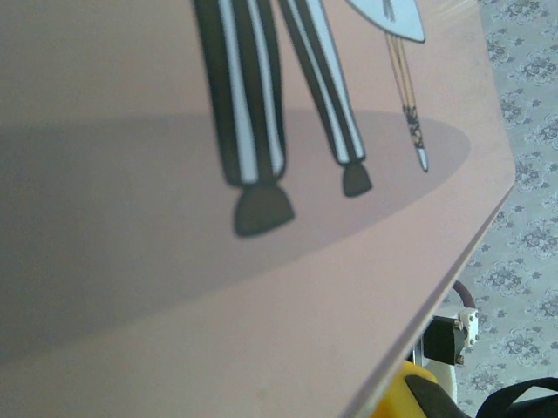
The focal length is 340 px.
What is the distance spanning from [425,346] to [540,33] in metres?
0.661

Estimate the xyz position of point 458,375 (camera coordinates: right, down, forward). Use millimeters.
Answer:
(312, 297, 604)

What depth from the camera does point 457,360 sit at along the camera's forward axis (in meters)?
0.180

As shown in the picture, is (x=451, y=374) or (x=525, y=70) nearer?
(x=451, y=374)

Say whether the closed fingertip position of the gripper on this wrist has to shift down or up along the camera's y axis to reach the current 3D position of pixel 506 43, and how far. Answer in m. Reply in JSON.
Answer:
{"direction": "up", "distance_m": 0.333}

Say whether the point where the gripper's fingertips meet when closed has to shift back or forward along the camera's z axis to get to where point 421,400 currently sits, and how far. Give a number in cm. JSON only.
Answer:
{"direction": "back", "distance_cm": 3.8}

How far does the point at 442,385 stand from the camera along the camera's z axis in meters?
0.185

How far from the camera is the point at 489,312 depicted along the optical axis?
59.3cm

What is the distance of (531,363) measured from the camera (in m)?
0.566

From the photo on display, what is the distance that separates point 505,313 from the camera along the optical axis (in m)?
0.584

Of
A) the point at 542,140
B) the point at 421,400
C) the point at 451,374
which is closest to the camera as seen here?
the point at 421,400

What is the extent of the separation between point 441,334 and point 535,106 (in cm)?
58.8

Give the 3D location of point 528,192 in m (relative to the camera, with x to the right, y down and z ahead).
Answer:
(0.423, -0.029, 0.583)

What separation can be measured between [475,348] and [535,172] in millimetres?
323

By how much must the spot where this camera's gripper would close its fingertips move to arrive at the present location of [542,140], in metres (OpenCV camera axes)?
(0.443, -0.153, 0.486)

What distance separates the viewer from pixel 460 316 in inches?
7.45

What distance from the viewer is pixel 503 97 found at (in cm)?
60.4

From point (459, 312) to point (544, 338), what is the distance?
0.522 metres

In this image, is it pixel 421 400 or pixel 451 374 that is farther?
pixel 451 374

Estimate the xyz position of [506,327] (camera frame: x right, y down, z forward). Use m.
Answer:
(0.384, 0.204, 0.582)

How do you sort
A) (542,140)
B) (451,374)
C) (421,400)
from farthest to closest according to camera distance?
(542,140), (451,374), (421,400)

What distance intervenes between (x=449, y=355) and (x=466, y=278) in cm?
49.6

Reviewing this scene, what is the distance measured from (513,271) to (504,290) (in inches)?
1.46

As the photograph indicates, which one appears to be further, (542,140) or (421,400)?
(542,140)

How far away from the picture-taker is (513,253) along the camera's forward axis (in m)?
0.585

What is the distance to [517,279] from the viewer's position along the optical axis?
581 mm

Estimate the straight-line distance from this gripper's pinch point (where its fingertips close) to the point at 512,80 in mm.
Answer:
700
